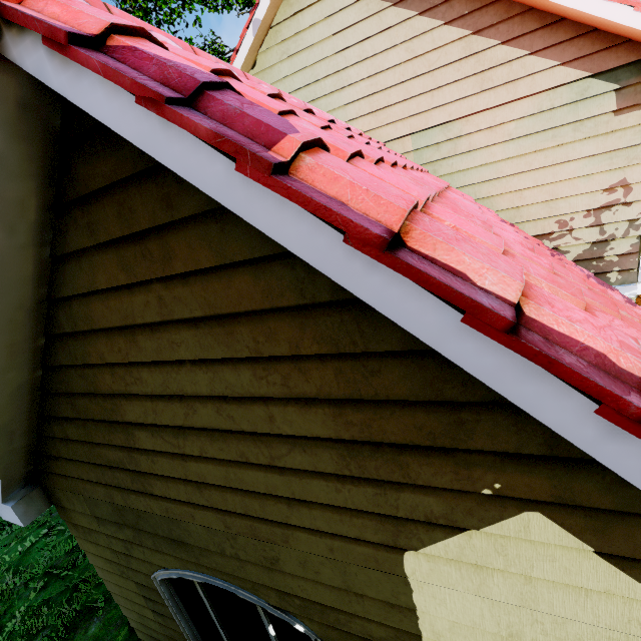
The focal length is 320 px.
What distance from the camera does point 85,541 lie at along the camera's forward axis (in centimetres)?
379

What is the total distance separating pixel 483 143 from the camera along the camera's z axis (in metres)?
5.00

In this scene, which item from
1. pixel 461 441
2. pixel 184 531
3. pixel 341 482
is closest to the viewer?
pixel 461 441

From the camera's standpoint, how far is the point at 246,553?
247 centimetres

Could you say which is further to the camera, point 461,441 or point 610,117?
point 610,117

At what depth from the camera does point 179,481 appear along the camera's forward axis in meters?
2.49

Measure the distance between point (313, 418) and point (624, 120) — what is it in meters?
5.88

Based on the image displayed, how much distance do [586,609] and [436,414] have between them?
1.21 meters

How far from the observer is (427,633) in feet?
6.59

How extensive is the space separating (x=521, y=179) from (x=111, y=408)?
609 centimetres

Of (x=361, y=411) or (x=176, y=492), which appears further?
(x=176, y=492)

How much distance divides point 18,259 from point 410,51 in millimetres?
5758

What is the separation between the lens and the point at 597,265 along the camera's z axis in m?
5.05

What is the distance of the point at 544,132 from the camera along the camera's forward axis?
15.4ft

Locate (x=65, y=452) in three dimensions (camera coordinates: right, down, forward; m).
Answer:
(-2.44, 1.26, 3.07)

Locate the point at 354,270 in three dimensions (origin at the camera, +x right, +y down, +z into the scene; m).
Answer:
(0.10, -0.15, 1.00)

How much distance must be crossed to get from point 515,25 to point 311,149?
5.44 metres

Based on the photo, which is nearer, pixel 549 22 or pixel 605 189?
pixel 549 22

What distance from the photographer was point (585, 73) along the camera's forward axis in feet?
14.1

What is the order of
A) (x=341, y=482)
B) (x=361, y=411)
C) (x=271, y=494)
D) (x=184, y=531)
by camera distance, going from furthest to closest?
(x=184, y=531) > (x=271, y=494) > (x=341, y=482) > (x=361, y=411)

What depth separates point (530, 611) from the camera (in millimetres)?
1643

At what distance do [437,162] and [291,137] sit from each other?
5.15 meters

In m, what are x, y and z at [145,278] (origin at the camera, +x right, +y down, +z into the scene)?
(-0.97, -0.23, 1.77)
